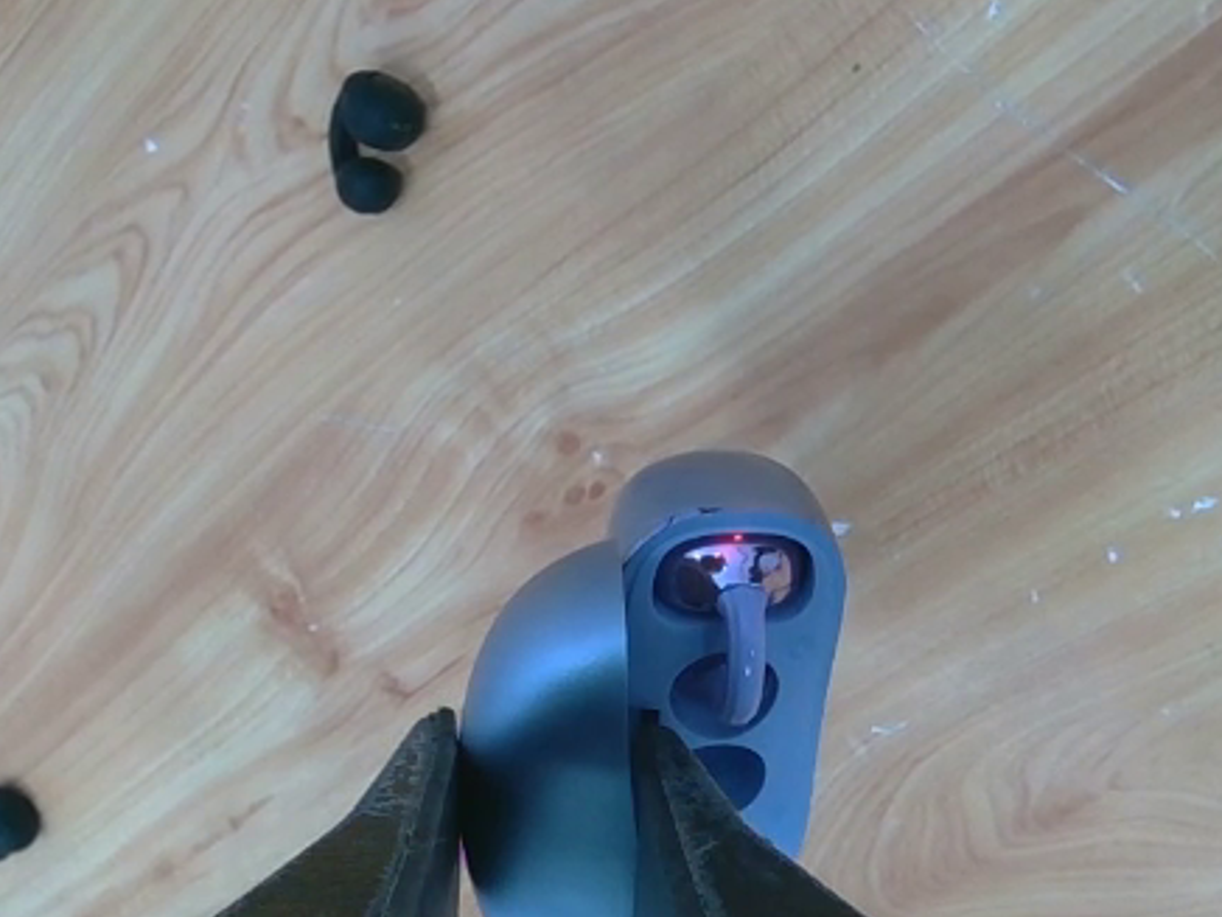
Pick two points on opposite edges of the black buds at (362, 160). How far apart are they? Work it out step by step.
Physical size ≈ 2.7 cm
Edges: (346, 206), (393, 77)
Size in pixels = √((393 - 346)² + (206 - 77)²) = 137 px
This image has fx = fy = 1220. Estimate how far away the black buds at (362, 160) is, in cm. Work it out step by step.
Distance from the camera = focal length × physical size / size in pixels = 1220 × 2.7 / 137 = 24.0 cm
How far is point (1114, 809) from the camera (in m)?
0.215
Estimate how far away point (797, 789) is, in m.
0.158
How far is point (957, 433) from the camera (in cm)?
21.1
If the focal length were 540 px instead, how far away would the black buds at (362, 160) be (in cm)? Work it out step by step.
Distance from the camera = focal length × physical size / size in pixels = 540 × 2.7 / 137 = 10.6 cm
